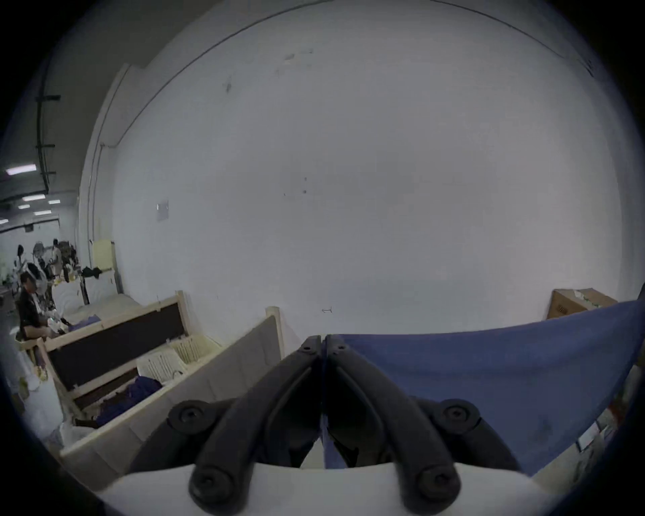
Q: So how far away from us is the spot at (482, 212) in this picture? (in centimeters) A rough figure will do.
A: Around 60 centimeters.
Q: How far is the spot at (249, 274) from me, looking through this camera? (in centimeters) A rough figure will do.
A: Around 99 centimeters.
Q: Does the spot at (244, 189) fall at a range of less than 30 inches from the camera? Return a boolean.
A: False
